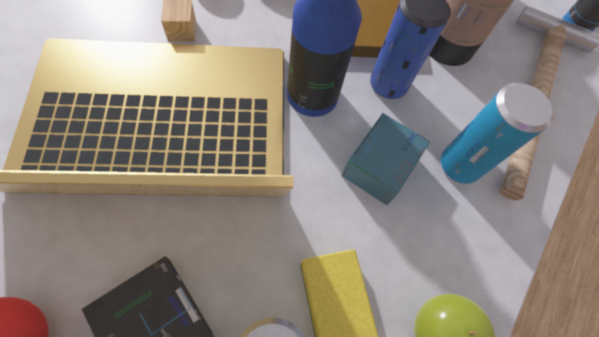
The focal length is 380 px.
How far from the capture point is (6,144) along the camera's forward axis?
17.09 inches

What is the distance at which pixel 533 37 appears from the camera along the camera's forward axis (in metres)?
0.564

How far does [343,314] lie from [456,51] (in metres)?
0.366

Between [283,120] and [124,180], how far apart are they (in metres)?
0.255

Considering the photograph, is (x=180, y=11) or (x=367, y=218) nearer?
(x=367, y=218)

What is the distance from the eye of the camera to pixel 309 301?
14.57 inches

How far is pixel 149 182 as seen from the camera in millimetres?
234

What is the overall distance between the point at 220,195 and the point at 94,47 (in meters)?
0.257

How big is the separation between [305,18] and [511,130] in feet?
0.703

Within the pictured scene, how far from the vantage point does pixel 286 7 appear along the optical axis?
1.808 feet

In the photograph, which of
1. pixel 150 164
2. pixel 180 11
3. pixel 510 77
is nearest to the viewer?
pixel 150 164

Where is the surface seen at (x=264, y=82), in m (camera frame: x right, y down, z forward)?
(-0.044, -0.108, 0.481)

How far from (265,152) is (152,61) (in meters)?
0.191

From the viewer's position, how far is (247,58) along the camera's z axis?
0.494 m

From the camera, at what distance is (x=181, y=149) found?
434 millimetres

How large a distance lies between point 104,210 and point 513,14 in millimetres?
628

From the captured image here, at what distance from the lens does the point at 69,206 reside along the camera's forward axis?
1.348ft

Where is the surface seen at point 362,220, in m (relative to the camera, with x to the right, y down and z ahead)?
(0.070, 0.059, 0.429)

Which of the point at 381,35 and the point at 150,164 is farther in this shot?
the point at 381,35

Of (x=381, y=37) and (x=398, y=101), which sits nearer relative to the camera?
(x=398, y=101)

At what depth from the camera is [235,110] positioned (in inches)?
18.15

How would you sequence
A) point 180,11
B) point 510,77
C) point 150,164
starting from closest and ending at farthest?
point 150,164
point 180,11
point 510,77

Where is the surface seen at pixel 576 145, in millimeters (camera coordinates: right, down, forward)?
(358, -30, 492)
